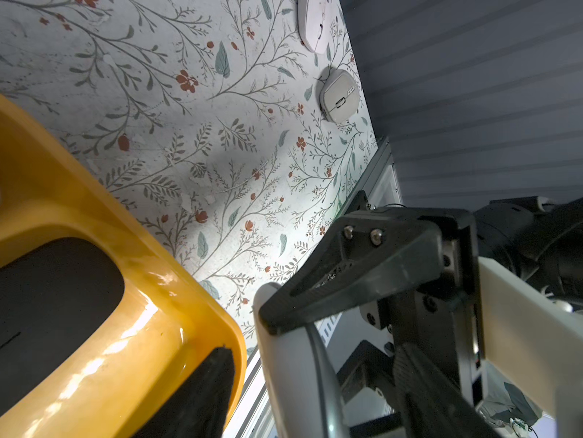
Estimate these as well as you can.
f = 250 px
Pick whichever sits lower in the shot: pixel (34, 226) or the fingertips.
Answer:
the fingertips
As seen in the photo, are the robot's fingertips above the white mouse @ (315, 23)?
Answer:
no
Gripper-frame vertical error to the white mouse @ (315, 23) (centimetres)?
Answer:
up by 16.0
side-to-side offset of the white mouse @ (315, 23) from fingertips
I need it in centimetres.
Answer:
right by 0.7
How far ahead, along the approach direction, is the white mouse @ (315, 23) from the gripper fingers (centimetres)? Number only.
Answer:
35.5
